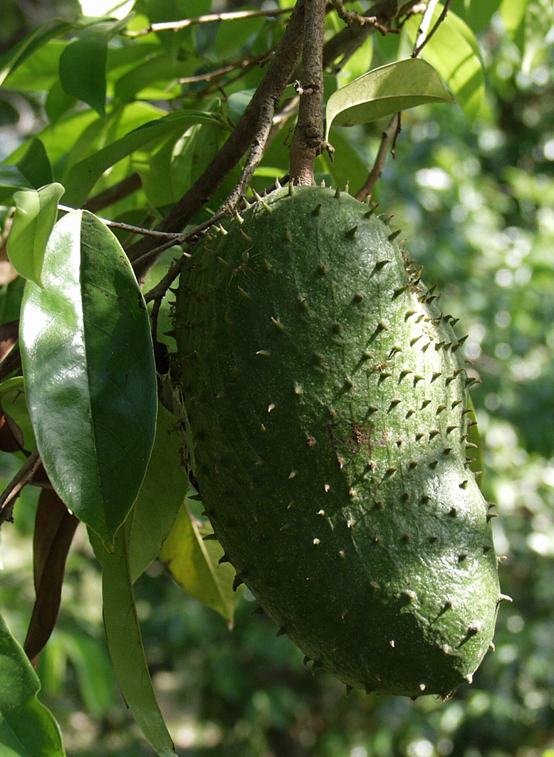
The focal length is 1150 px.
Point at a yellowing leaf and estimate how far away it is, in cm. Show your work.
Location: (386, 92)
Edge pixels: (327, 112), (438, 75)
Size in the image = sqrt((438 - 327)**2 + (112 - 75)**2) = 117 px
True size ~ 5.2 cm
Distance from the camera = focal length * true size / size in the image = 1150 * 5.2 / 117 = 51.1 cm
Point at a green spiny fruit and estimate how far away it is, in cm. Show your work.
Location: (337, 441)
Edge pixels: (262, 202), (417, 694)
Size in the image = sqrt((417 - 262)**2 + (694 - 202)**2) = 516 px
True size ~ 20.4 cm
Distance from the camera = focal length * true size / size in the image = 1150 * 20.4 / 516 = 45.5 cm
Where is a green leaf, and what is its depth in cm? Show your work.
Location: (90, 372)
Edge pixels: (76, 211), (104, 542)
Size in the image = sqrt((104 - 76)**2 + (542 - 211)**2) = 332 px
True size ~ 12.4 cm
Distance from the camera = focal length * true size / size in the image = 1150 * 12.4 / 332 = 43.0 cm
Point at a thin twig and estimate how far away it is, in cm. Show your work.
Location: (205, 20)
Edge pixels: (124, 33), (291, 9)
Size in the image = sqrt((291 - 124)**2 + (33 - 9)**2) = 169 px
True size ~ 9.2 cm
Distance from the camera = focal length * true size / size in the image = 1150 * 9.2 / 169 = 62.6 cm
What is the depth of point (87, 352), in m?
0.44
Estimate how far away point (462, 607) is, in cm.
44.9
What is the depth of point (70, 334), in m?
0.44
